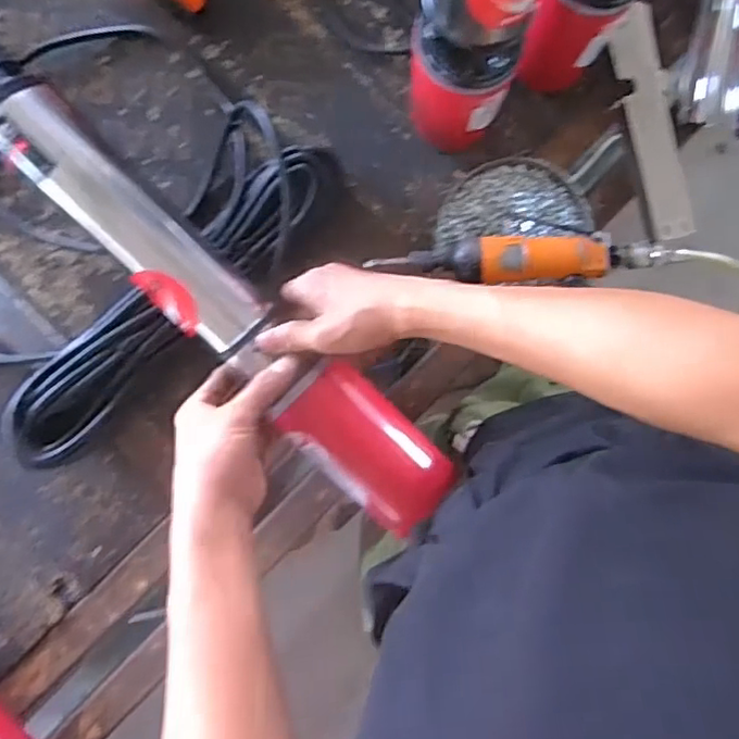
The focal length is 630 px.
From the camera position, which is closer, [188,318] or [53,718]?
[188,318]

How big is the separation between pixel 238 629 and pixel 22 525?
28.1cm

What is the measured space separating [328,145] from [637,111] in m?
0.30

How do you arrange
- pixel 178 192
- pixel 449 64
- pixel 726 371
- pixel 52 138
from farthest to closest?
pixel 178 192, pixel 52 138, pixel 449 64, pixel 726 371

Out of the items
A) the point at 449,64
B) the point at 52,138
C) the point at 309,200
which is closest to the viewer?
the point at 449,64

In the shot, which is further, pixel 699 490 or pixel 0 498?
pixel 0 498

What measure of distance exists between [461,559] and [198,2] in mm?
516

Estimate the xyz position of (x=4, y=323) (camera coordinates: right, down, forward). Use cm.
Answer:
(-31.5, -4.6, 61.9)

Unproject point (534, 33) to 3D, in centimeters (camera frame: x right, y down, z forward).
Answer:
(12.7, -26.0, 44.4)

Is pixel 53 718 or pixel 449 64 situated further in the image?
pixel 53 718

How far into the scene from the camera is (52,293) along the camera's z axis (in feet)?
2.02

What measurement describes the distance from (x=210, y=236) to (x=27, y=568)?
0.33 meters

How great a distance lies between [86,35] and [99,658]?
21.99 inches

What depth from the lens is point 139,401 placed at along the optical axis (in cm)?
61.1

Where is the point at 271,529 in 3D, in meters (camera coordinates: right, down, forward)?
(-0.084, 0.145, 0.627)

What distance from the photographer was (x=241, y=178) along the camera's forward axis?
559 mm

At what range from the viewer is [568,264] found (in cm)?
50.4

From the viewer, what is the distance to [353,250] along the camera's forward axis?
0.58m

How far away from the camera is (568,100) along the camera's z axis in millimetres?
581

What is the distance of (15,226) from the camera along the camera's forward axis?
0.61 meters

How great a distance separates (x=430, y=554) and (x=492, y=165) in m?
0.34

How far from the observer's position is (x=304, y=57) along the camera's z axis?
58.4 centimetres

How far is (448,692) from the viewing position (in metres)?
0.32
